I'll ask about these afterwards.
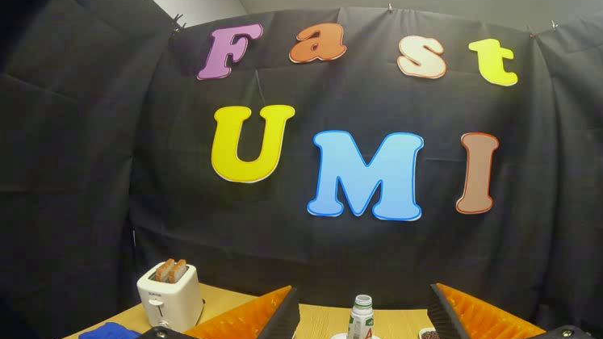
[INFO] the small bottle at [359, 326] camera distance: 464 mm
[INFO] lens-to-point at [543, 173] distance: 573 mm
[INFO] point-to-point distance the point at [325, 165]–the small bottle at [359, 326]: 548 mm
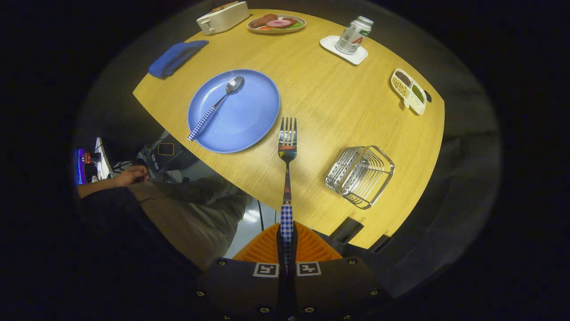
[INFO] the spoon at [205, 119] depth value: 249 mm
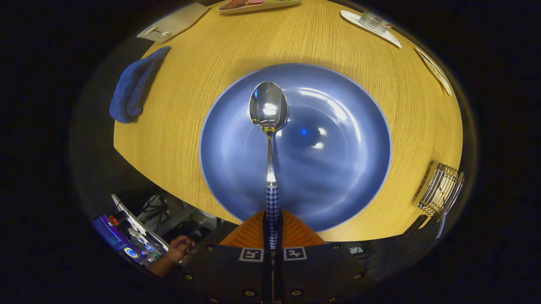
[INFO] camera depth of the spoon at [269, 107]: 131 mm
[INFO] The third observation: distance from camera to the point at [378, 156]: 123 mm
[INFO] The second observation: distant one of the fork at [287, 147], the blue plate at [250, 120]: the blue plate
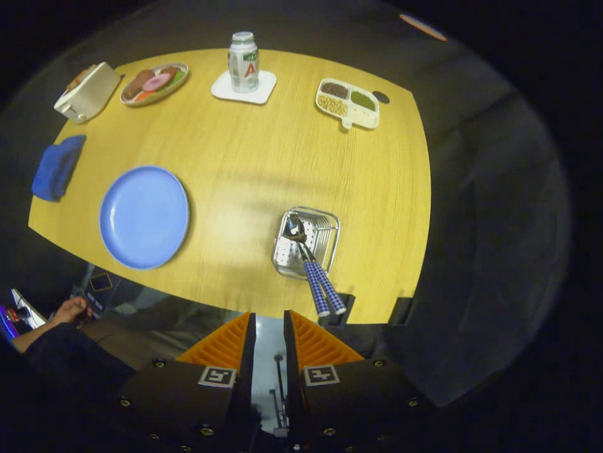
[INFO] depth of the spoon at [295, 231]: 347 mm
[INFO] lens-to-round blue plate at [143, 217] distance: 301 mm
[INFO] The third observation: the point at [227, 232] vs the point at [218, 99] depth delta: 264 mm
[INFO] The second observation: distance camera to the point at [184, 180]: 1016 mm
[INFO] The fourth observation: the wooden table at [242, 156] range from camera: 349 mm
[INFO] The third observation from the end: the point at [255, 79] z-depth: 263 mm
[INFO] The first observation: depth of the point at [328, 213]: 803 mm
